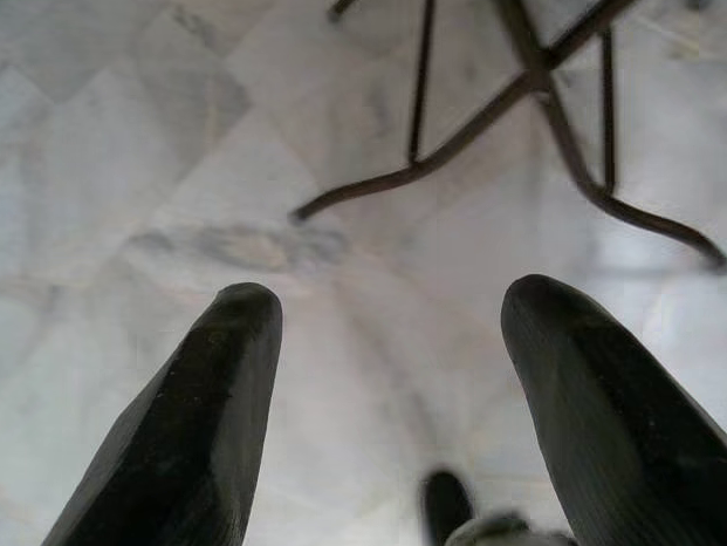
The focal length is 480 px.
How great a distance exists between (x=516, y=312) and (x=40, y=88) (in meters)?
1.106

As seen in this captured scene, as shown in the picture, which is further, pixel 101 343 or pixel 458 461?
pixel 101 343

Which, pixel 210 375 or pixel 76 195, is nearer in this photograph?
pixel 210 375

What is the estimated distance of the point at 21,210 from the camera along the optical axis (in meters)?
0.856

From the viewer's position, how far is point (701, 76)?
798mm

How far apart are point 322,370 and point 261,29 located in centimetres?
64.2

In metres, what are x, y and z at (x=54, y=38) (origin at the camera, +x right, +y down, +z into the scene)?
(-0.612, -0.465, 0.946)

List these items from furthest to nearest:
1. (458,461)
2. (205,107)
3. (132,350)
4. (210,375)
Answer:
1. (205,107)
2. (132,350)
3. (458,461)
4. (210,375)

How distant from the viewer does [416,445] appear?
2.086 feet

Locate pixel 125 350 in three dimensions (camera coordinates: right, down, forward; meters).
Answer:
(-0.381, 0.125, 0.762)

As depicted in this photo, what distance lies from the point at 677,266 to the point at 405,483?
1.575ft

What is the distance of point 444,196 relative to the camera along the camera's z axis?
2.444 ft

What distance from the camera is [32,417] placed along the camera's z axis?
76.1 cm

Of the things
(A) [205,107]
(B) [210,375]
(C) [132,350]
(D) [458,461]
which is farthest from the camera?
(A) [205,107]

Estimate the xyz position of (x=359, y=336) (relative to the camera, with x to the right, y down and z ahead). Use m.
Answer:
(-0.005, 0.092, 0.687)

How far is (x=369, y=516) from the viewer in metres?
0.620

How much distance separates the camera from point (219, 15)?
0.909 meters

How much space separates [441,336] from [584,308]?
60.2 centimetres

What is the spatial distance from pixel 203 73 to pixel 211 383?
0.942 m

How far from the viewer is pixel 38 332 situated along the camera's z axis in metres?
0.801

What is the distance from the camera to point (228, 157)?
827 millimetres

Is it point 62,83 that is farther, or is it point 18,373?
point 62,83

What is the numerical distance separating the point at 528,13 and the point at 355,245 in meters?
0.435
